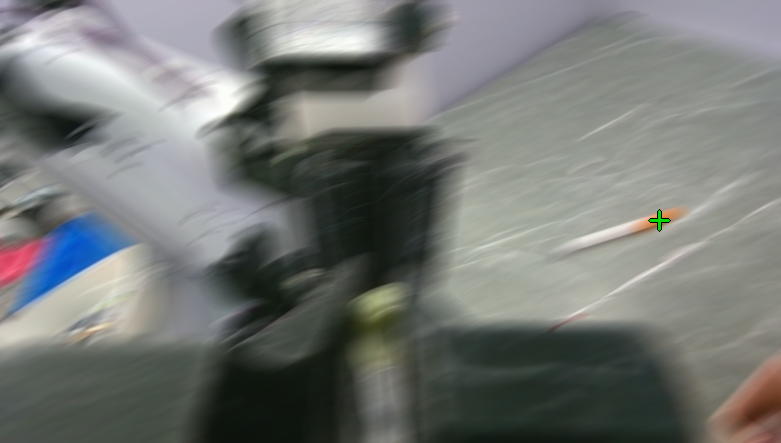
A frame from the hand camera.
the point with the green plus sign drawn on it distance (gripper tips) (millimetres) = 412
